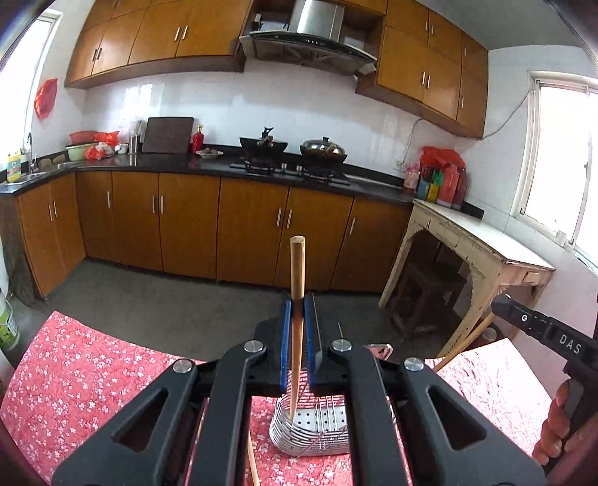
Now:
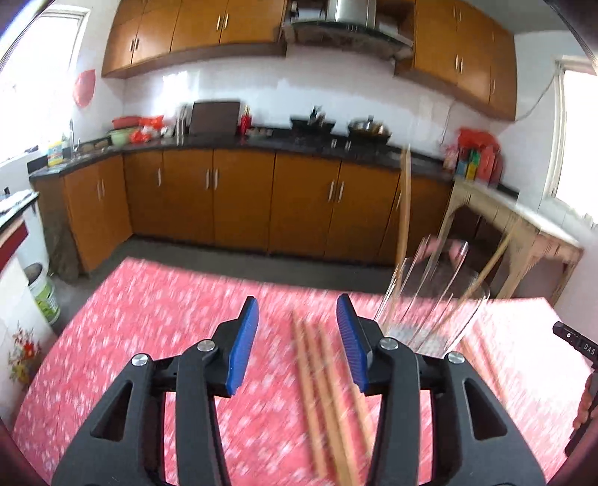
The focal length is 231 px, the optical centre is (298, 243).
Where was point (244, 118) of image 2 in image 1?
[196, 136]
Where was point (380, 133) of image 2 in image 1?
[335, 153]
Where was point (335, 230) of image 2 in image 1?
[285, 258]
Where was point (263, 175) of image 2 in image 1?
[209, 200]
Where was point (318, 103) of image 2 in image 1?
[271, 122]
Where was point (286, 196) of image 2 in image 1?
[233, 222]
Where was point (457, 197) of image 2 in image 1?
[416, 221]
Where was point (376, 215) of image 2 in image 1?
[328, 241]
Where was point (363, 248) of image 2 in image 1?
[315, 275]
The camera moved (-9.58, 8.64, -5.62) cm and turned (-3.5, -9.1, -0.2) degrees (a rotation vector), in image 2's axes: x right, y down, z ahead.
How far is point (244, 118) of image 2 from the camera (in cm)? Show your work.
Same point in image 1: (196, 136)
Lens distortion: too large to triangulate
Estimated depth ≈ 157.5 cm
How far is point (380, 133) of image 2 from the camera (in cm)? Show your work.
Same point in image 1: (335, 153)
Lens distortion: too large to triangulate
Estimated depth ≈ 133.6 cm
